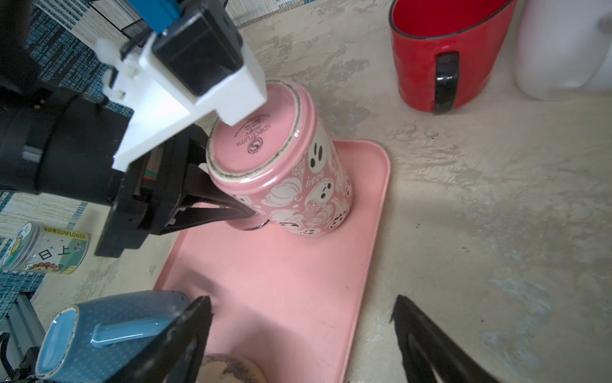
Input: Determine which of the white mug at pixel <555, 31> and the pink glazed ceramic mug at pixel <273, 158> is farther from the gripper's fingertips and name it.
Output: the white mug
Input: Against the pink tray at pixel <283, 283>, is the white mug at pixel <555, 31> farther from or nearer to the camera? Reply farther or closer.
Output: closer
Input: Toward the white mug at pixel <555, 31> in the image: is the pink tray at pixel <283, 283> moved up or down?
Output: up
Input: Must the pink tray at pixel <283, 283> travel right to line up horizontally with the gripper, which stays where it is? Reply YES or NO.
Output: YES
